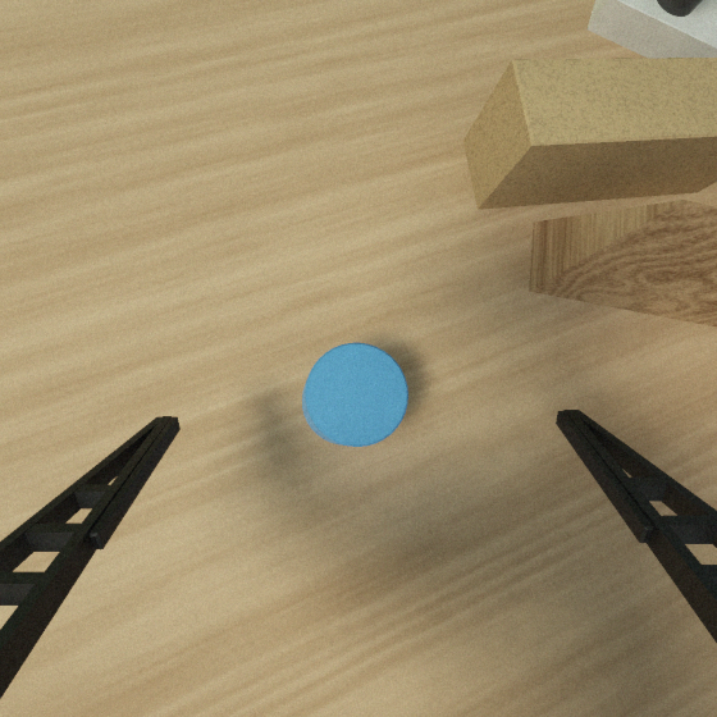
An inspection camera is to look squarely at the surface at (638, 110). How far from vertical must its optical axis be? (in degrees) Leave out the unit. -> 0
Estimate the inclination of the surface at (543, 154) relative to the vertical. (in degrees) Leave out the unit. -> 0
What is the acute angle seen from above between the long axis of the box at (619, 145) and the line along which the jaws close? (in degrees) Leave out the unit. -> 8
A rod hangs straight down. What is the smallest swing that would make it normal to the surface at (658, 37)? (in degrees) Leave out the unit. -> 90
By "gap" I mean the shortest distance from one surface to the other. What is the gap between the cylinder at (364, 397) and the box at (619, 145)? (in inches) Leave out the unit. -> 3.3
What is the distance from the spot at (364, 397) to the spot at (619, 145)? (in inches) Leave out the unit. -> 5.1
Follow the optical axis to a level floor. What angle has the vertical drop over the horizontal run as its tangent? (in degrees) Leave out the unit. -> 77
